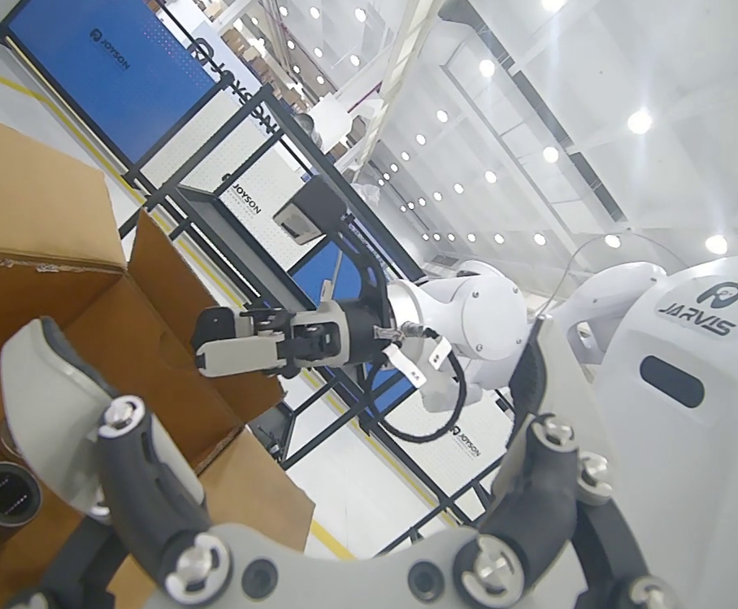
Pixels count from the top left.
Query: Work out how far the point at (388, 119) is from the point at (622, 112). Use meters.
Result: 3.567m
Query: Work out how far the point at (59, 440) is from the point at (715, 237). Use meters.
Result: 6.364m
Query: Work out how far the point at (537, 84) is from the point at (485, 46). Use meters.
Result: 0.909m
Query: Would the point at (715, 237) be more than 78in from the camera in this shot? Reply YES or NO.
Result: YES
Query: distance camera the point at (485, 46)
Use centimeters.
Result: 542.0cm
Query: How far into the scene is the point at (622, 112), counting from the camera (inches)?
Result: 187.0in
